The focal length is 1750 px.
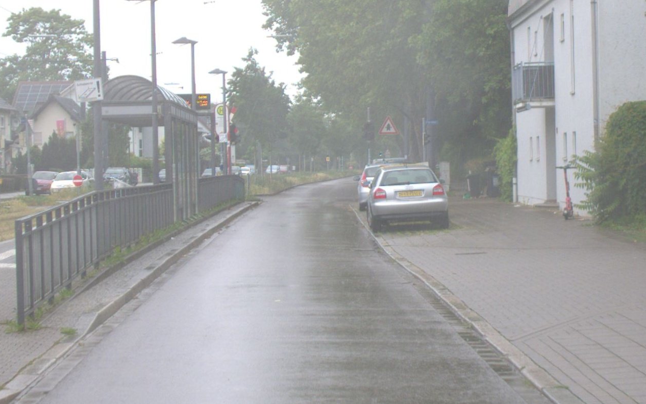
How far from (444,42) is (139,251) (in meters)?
35.0

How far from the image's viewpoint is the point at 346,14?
2502 inches

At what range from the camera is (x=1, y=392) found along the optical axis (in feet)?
37.0

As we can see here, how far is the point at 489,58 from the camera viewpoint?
60.7 m

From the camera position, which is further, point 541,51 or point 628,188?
point 541,51

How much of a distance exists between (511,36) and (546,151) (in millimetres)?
7781

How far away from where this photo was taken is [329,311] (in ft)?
59.3

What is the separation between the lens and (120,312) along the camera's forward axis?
55.6 ft

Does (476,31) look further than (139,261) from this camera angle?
Yes

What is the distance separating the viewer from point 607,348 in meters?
14.1

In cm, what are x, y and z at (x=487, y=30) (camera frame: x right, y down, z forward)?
(545, -565, 5795)

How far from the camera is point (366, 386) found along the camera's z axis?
12026 mm

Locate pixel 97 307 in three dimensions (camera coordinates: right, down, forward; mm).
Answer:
(-2183, 1014, 16905)

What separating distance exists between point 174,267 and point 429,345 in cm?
989

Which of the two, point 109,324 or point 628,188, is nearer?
point 109,324

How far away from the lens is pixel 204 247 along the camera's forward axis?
30164 mm

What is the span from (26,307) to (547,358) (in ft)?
18.5

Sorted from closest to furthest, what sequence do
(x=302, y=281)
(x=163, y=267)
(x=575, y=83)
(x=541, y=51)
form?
(x=302, y=281) < (x=163, y=267) < (x=575, y=83) < (x=541, y=51)

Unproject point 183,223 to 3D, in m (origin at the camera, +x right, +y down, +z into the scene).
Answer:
(-2.64, 0.41, 33.06)

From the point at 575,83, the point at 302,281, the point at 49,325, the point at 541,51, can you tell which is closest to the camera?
the point at 49,325

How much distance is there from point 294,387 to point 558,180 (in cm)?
3699

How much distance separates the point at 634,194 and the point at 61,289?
19.0 meters

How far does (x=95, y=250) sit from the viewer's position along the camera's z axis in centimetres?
2006
